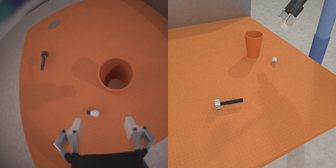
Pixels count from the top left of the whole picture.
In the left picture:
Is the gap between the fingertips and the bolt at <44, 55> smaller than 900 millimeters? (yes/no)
Yes.
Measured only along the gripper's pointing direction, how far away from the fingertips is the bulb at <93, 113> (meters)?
0.117 meters.
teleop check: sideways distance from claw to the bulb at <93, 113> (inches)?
Left: 0.8 inches.
